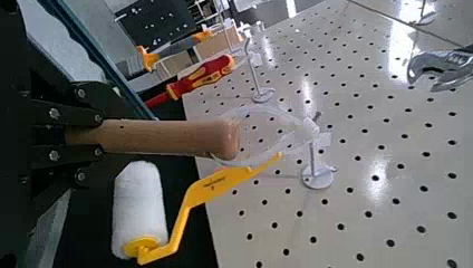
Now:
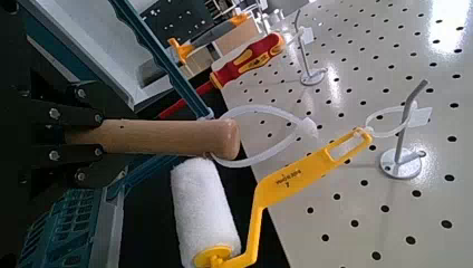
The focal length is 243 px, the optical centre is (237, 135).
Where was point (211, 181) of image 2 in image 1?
[149, 181]
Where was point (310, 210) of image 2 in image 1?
[241, 213]
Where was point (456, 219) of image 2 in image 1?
[349, 224]
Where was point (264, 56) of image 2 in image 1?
[216, 74]
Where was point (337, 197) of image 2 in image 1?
[265, 202]
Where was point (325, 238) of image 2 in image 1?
[249, 237]
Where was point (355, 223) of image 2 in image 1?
[275, 225]
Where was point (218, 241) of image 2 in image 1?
[145, 233]
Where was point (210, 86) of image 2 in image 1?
[166, 96]
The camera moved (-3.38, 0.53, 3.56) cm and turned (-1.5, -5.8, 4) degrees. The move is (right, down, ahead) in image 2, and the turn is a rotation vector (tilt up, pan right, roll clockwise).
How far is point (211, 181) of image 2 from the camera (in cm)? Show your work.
In image 1: (149, 181)
Lens distortion: small
Without the rotation = (149, 181) rotated by (1.5, 5.8, -4) degrees = (179, 178)
Shift in x = 179 - 211 = -32 px
Pixels from centre = 179 - 237 = -58 px
Depth = (focal length * move right - pixels from centre * move ahead) / shift = (243 * (-3.38) - (-58) * 3.56) / (-32) = (-821.34 - (-206.48)) / (-32) = -614.86 / (-32) = 19.2 cm
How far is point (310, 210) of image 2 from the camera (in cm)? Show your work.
In image 1: (241, 213)
Lens distortion: small
Without the rotation = (241, 213) rotated by (1.5, 5.8, -4) degrees = (271, 205)
Shift in x = 271 - 310 = -39 px
Pixels from centre = 271 - 237 = 34 px
Depth = (focal length * move right - pixels from centre * move ahead) / shift = (243 * (-3.38) - 34 * 3.56) / (-39) = (-821.34 - 121.04) / (-39) = -942.38 / (-39) = 24.2 cm
